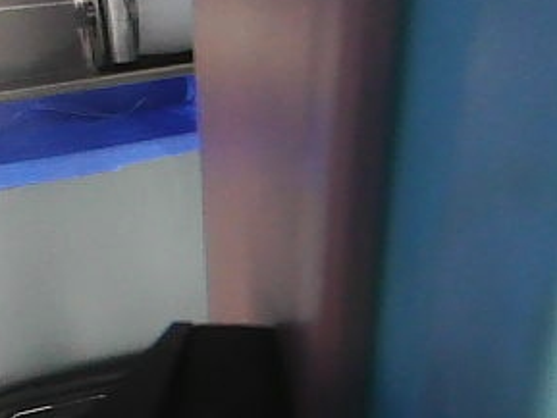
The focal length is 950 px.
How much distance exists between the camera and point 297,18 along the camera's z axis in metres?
0.090

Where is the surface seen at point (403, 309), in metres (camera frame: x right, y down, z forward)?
(0.010, 0.008, 0.077)

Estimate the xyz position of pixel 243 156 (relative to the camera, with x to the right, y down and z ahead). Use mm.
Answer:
(-5, -7, 124)

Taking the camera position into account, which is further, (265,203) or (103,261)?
(103,261)

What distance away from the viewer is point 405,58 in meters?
0.073

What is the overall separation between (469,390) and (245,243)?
0.061 metres

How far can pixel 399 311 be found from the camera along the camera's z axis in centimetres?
7.8

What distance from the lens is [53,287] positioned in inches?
38.91

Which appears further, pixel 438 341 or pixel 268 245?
pixel 268 245

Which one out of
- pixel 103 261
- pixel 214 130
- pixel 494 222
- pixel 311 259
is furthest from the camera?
pixel 103 261

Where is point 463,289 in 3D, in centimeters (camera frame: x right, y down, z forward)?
(1.3, 0.6, 6.9)

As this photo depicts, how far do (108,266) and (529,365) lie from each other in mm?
1001

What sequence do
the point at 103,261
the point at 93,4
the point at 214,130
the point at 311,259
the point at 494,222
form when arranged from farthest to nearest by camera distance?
1. the point at 103,261
2. the point at 93,4
3. the point at 214,130
4. the point at 311,259
5. the point at 494,222

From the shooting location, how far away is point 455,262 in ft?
0.228

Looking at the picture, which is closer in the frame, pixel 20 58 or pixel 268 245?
pixel 268 245

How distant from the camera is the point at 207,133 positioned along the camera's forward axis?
154mm

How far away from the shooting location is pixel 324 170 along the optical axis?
0.084m

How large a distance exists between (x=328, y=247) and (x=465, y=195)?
0.022 m

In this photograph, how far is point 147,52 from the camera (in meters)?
0.327

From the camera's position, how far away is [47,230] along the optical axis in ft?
3.227

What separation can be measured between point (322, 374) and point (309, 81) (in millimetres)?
28

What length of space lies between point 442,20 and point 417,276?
0.020m
